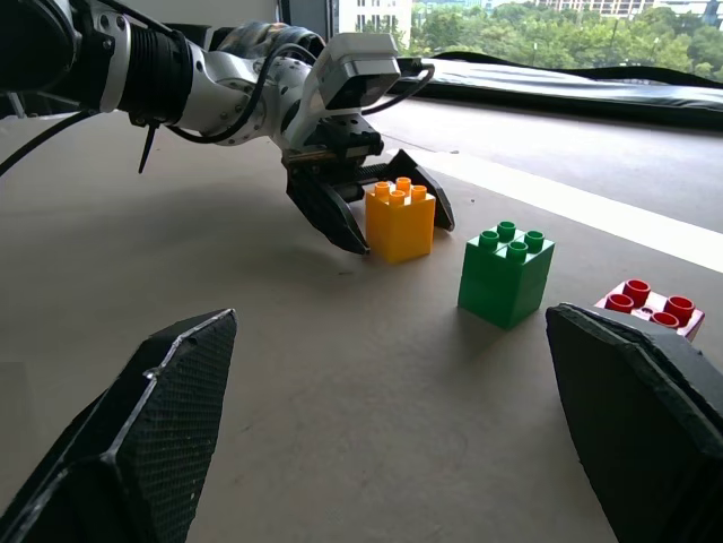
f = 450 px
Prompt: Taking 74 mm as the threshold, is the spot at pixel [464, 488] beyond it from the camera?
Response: yes

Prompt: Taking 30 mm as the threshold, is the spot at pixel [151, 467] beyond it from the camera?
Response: yes

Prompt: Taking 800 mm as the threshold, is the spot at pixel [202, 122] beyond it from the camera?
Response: no

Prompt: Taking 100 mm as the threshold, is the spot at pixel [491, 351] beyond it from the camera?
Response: yes

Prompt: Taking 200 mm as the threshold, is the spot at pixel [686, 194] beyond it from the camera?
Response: yes

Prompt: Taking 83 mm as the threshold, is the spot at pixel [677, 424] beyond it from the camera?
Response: no

